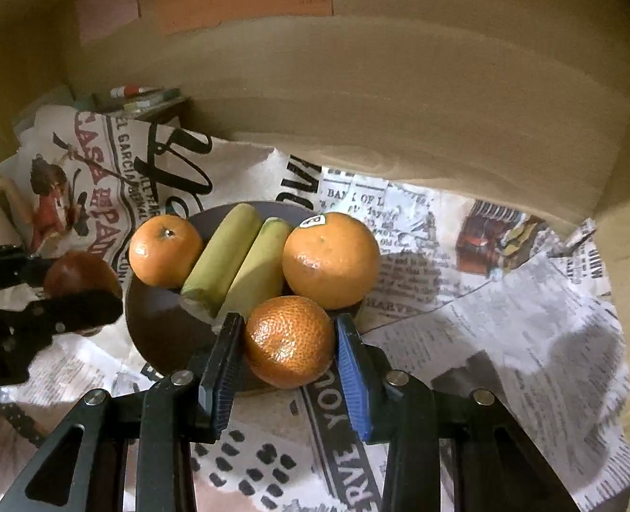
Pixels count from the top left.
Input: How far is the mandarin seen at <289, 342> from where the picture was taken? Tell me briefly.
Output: 3.9 inches or so.
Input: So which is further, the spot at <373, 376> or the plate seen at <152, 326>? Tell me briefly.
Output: The plate seen at <152, 326> is deeper.
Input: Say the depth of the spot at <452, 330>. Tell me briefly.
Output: About 8.3 inches from the camera.
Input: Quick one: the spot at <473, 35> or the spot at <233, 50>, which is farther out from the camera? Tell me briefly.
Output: The spot at <233, 50> is more distant.
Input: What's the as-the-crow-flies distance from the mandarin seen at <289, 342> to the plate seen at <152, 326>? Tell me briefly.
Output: Approximately 6.0 inches.
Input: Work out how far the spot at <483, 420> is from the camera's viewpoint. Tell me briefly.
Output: Close to 2.3 inches.
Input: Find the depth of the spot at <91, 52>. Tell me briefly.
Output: Roughly 10.2 inches from the viewpoint.
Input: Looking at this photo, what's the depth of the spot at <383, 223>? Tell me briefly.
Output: About 11.9 inches.
